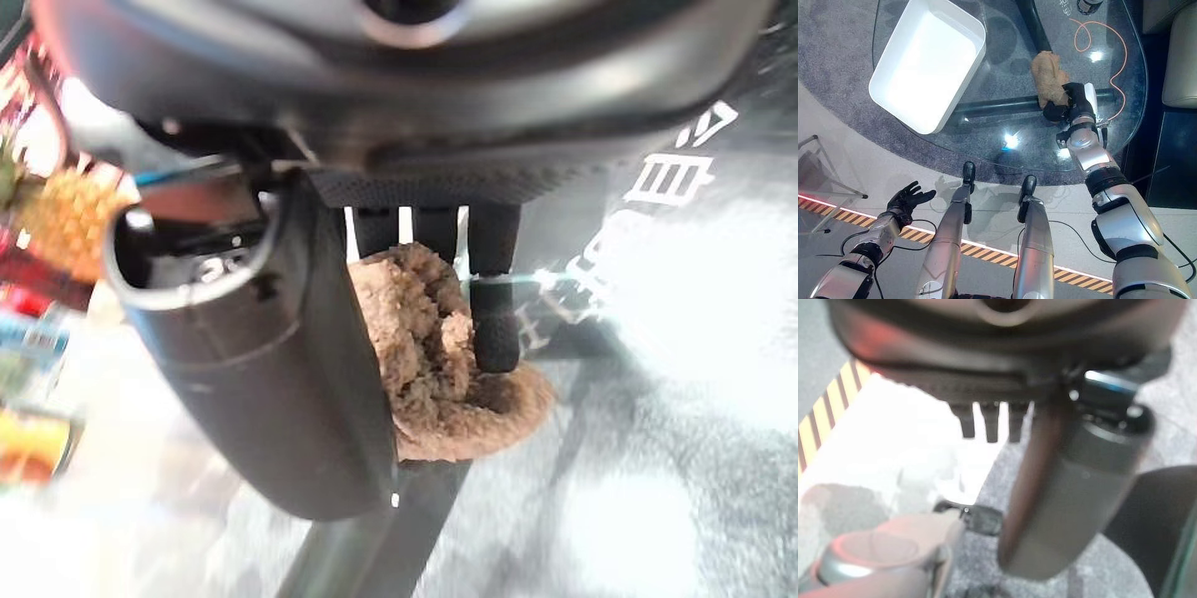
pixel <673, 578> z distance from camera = 105 millimetres.
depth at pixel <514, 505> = 135 millimetres.
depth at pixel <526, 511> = 132 millimetres.
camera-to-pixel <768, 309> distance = 116 millimetres.
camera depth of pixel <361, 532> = 165 millimetres.
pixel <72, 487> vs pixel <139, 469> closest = Pixel <139, 469>.
